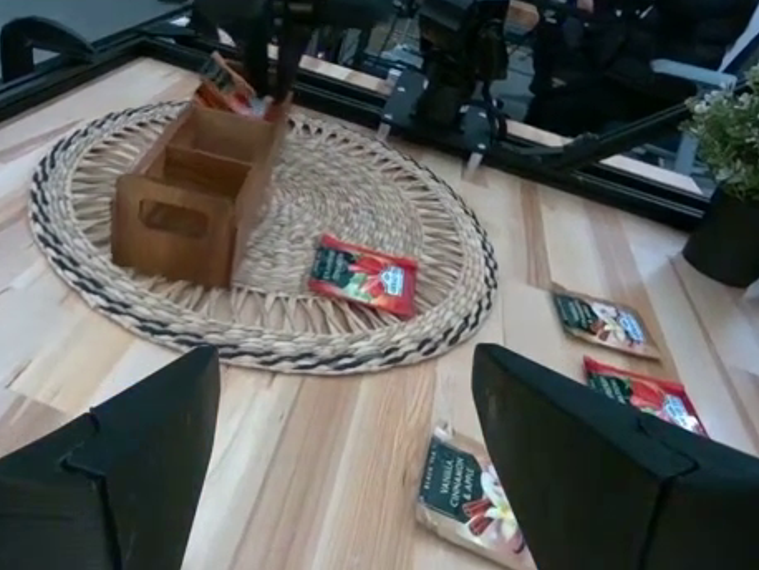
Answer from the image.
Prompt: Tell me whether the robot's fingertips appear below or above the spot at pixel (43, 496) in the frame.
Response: above

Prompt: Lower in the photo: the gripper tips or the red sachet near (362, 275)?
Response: the gripper tips

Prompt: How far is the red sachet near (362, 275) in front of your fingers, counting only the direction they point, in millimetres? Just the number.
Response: 270

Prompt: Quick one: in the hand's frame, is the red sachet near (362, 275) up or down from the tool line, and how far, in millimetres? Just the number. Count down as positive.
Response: 76

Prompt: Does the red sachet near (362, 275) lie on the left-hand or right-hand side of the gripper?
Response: right

